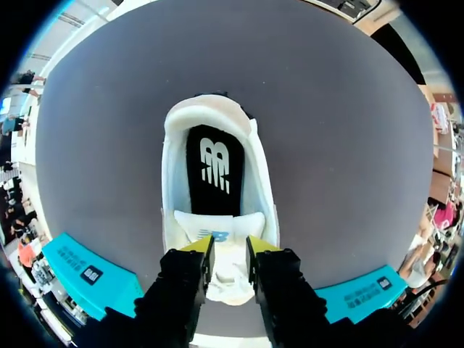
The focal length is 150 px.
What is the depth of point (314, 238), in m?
0.216
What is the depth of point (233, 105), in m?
0.086
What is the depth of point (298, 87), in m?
0.172
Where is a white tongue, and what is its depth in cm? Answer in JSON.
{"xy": [210, 225], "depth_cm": 11.9}
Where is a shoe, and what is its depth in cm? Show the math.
Position in the image: (177, 166)
Endpoints: (162, 201), (273, 198)
Apparent span = sqrt((273 - 162)^2 + (201 - 198)^2) = 111 px
Physical span ≈ 9.3 cm
Depth = focal length * physical span / apparent span = 150 * 9.3 / 111 = 12.6 cm
